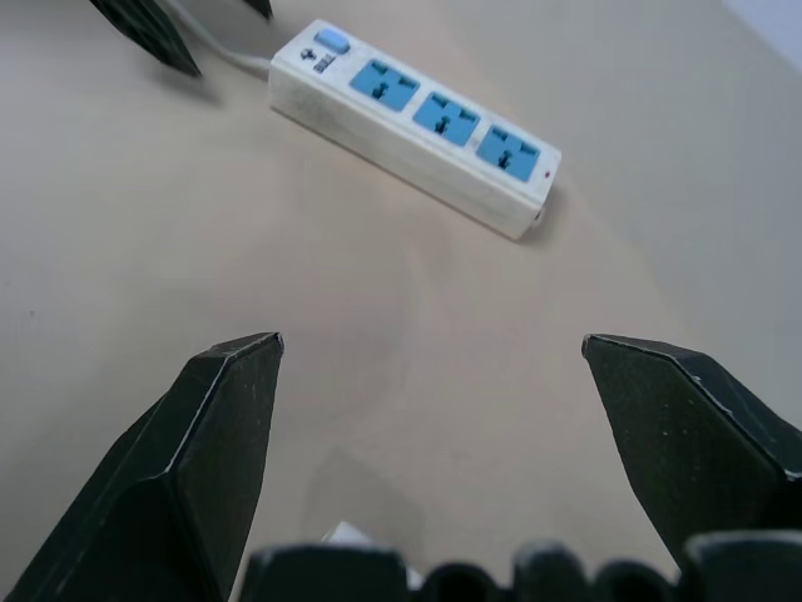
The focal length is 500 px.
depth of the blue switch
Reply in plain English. Looks like 28.6 centimeters.
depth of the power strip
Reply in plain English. Looks like 27.4 centimeters.
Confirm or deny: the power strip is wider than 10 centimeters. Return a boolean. false
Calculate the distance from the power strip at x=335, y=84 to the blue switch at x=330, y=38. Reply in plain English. It comes to 3.5 centimeters.
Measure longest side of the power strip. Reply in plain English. Probably 16.9 centimeters.
